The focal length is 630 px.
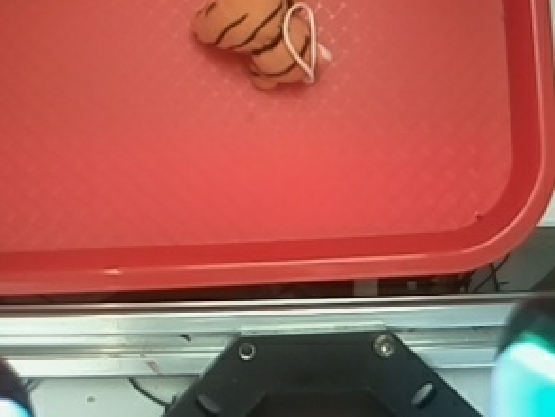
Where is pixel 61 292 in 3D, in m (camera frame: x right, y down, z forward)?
(-0.102, 0.040, 0.296)

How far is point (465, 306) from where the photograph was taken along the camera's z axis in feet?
0.984

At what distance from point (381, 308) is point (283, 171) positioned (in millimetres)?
79

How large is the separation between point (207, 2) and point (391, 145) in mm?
109

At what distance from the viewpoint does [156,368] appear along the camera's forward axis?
0.298m

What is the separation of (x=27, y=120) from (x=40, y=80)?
0.020m

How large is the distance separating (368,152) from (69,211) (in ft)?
0.478

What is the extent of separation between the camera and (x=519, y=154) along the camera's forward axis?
0.991ft

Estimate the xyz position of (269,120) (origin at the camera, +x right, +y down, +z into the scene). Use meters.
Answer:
(-0.004, -0.042, 0.299)

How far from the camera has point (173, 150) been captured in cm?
29.7

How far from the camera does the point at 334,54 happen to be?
30.0cm

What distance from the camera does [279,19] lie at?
0.268m

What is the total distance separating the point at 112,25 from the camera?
0.970ft

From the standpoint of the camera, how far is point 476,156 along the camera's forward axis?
0.999 feet

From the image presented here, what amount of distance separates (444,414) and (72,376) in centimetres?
17.1

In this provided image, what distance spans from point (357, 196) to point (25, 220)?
159 mm

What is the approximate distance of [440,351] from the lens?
0.970 ft

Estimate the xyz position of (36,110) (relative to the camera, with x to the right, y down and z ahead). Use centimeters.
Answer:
(-11.5, -4.6, 29.5)
